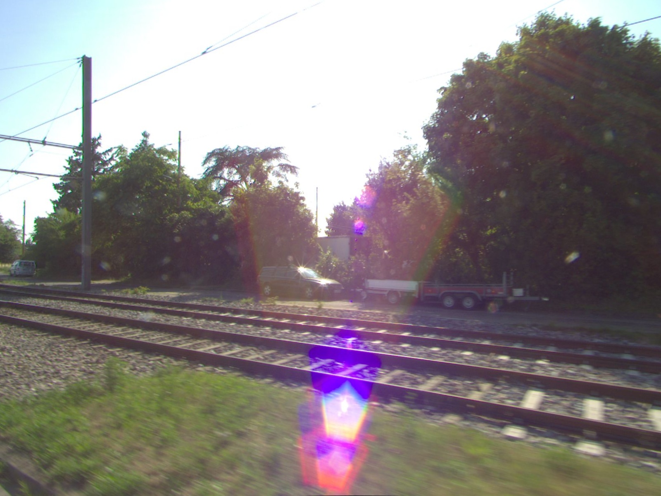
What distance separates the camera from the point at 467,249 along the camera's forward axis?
16.7m

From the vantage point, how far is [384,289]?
53.5 ft

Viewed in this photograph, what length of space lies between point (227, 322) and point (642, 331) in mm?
10763

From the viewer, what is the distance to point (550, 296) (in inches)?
568

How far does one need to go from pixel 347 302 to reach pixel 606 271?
10123mm

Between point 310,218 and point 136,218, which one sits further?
point 136,218

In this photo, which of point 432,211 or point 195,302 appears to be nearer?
point 432,211

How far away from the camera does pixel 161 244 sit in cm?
2993

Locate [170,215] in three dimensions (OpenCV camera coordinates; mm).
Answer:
(-11373, -2201, 29524)

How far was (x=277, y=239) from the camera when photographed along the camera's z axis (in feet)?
78.2

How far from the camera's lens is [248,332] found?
938 cm

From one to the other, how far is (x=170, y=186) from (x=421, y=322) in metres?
25.0

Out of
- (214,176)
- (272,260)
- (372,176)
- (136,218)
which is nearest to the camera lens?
(372,176)

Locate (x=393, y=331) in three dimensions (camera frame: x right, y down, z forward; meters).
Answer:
(1.59, 2.01, 10.05)

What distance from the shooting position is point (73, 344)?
27.6ft

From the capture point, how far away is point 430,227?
1598 centimetres

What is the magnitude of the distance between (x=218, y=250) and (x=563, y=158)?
80.5 ft

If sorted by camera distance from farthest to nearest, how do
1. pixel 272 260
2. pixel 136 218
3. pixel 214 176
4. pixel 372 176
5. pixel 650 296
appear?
pixel 214 176 > pixel 136 218 > pixel 272 260 > pixel 372 176 > pixel 650 296

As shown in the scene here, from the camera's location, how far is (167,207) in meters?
29.9

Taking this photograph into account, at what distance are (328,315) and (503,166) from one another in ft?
29.9

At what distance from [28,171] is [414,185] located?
1943 centimetres

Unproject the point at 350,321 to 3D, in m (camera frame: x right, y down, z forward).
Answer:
(0.57, 1.92, 10.97)

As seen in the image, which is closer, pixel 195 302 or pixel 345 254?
pixel 195 302
